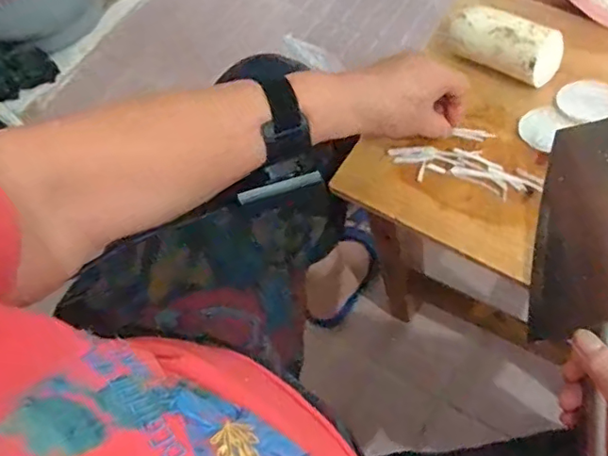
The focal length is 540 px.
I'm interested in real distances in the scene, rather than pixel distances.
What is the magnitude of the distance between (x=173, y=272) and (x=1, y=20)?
38.66 inches

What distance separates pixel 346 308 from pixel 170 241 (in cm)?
48.8

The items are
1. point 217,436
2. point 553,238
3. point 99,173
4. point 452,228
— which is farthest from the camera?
point 452,228

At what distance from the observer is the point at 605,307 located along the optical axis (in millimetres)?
353

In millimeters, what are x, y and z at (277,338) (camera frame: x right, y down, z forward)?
(-22, 103, 521)

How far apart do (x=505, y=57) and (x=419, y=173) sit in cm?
14.3

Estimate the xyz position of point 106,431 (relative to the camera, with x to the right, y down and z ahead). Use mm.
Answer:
(-86, 92, 268)

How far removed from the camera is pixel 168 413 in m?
0.295

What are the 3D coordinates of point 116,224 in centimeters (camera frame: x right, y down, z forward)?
(-11.6, -0.2, 38.1)

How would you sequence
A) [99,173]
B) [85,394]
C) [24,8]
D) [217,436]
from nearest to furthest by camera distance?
[85,394] → [217,436] → [99,173] → [24,8]

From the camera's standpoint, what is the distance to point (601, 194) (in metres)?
0.388

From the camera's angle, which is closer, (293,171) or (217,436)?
(217,436)

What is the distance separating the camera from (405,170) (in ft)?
1.652

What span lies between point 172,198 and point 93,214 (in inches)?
1.87

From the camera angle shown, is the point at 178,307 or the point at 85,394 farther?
the point at 178,307

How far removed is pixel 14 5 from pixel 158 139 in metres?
1.014

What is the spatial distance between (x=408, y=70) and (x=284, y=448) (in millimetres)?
290

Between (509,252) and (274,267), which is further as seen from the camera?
(274,267)

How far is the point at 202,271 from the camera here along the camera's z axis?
0.500m

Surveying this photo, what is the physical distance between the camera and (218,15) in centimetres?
140.6

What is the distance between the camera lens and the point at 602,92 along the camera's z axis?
1.604 feet

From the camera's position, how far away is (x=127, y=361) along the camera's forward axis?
1.030 feet

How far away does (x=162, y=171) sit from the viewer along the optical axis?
380 mm
